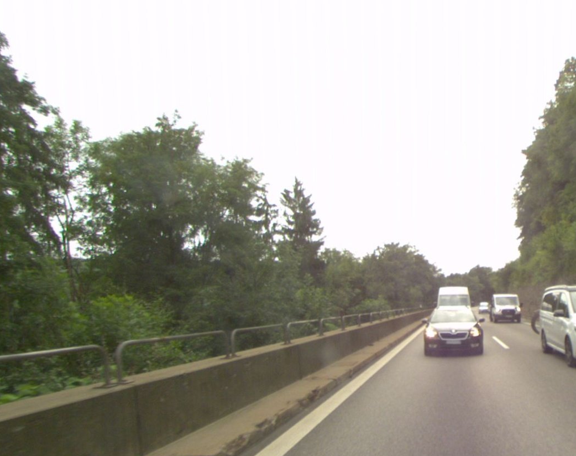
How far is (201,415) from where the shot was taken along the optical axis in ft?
20.9

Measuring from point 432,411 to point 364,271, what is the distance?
43886mm

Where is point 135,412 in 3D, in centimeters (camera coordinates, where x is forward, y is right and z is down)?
(530, -136, 177)

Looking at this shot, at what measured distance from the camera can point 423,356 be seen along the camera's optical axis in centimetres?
1493

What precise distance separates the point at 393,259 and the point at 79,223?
48.9 metres

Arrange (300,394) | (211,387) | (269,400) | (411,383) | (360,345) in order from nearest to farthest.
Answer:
(211,387) → (269,400) → (300,394) → (411,383) → (360,345)

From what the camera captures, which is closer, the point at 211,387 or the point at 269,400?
the point at 211,387

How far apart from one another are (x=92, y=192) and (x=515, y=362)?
22637 mm

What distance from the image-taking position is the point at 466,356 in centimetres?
1407

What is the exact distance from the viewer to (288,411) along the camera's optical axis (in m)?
7.52

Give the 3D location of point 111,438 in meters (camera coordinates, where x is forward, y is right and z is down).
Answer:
(4.93, -1.46, 1.88)

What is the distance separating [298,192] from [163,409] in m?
45.9

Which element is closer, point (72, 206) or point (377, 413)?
point (377, 413)

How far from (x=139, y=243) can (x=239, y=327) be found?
5338mm

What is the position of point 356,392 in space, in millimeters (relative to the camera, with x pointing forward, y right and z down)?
(9482, 1302, 3119)

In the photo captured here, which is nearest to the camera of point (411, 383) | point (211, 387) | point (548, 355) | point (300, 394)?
point (211, 387)

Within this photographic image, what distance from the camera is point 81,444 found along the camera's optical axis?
15.1 feet

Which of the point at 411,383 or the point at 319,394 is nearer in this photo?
the point at 319,394

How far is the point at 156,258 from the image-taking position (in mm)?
28059

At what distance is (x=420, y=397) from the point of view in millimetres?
8291

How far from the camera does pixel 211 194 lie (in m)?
24.6

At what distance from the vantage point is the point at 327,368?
11733 millimetres

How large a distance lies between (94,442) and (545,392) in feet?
22.0
